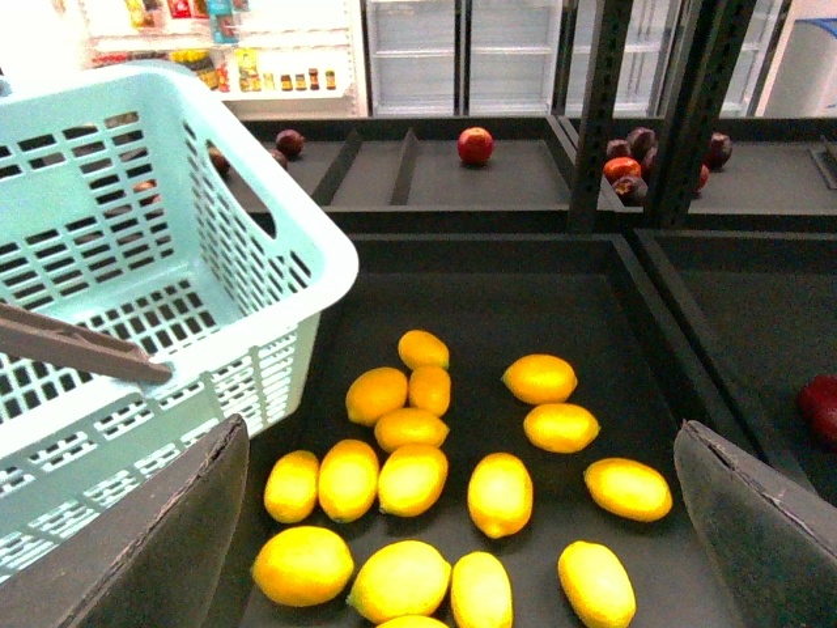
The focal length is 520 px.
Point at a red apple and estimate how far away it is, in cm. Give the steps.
Location: (474, 145)
Endpoints: (475, 127), (475, 166)
Size in the image = 166 - 127 = 39 px
Physical size ≈ 10.0 cm
Distance from the camera = focal length · physical size / size in the image = 520 · 10.0 / 39 = 133.3 cm
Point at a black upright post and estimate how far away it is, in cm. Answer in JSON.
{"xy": [597, 105], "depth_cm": 82.2}
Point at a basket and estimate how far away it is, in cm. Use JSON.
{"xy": [157, 302], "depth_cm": 49.0}
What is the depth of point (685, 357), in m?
0.647
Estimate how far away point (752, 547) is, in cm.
8.0
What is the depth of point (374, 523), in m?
0.530
